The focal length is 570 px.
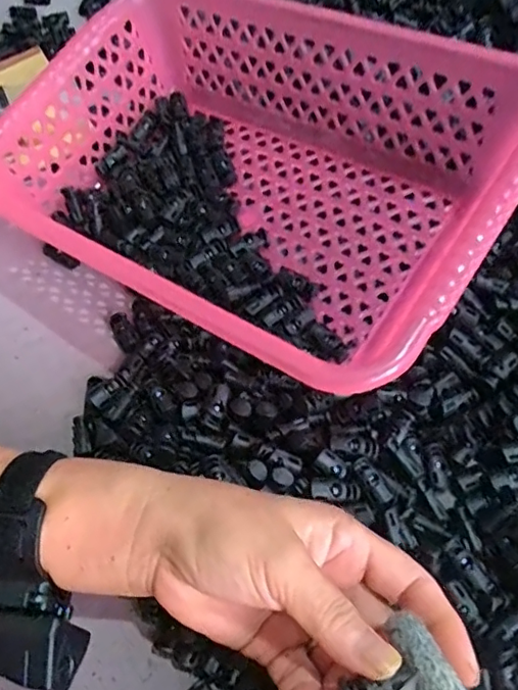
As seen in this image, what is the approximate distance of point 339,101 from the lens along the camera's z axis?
1.333 ft

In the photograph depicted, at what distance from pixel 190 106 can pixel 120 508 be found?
33.9 cm

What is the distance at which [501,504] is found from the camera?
318 mm

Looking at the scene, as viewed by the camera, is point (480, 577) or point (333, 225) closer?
point (480, 577)

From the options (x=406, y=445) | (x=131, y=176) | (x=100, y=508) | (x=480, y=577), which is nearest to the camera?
(x=100, y=508)

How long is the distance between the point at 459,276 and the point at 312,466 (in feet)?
0.41

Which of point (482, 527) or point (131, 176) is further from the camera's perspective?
point (131, 176)

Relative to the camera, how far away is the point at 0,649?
9.39 inches

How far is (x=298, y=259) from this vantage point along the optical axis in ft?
1.27

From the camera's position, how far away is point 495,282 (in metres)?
0.36

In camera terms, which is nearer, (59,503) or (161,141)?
(59,503)

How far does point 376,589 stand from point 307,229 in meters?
0.24

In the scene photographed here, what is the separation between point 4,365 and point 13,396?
0.03m

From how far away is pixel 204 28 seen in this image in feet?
1.40

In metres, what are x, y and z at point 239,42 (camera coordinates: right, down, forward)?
(-0.015, -0.210, 0.420)

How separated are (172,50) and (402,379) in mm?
304

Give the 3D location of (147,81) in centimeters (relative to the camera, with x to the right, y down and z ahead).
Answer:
(-8.7, -20.2, 45.5)

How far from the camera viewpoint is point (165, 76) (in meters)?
0.46

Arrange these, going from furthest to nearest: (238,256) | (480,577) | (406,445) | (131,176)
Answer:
(131,176), (238,256), (406,445), (480,577)

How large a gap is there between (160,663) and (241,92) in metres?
0.39

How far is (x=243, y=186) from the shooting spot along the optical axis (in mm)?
422

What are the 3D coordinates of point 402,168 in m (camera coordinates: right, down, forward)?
(0.096, -0.118, 0.409)

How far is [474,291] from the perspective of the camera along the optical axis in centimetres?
36.4
